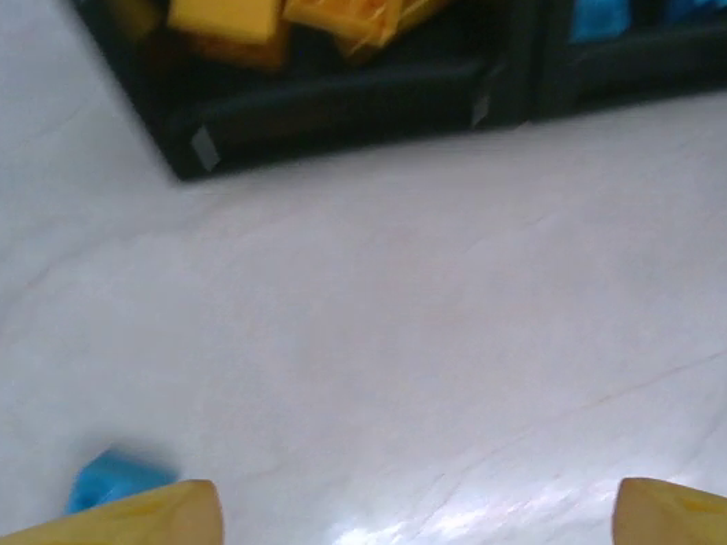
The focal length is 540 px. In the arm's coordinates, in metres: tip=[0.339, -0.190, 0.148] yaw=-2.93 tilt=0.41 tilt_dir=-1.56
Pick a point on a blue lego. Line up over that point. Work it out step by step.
Blue lego: pixel (115, 475)
Spot straight below the gripper: (386, 374)
Offset right in the image ≈ -0.104 m
Offset up in the image ≈ -0.035 m
Image right, in the arm's axes = (cos(yaw), sin(yaw)) = (cos(-2.93), sin(-2.93)) = (-0.978, -0.210)
Image up, in the arm's axes = (-sin(yaw), cos(yaw)) = (0.210, -0.978)
Move = offset right × image right + offset up × image up = -0.104 × (-0.978, -0.210) + (-0.035) × (0.210, -0.978) = (0.094, 0.056) m
Goal = tip + move = (0.339, -0.190) + (0.094, 0.056) = (0.433, -0.134) m
Distance to move = √(0.094² + 0.056²) = 0.109 m
Lined up before the move (within 0.02 m)? 0.109 ≥ 0.02, so no
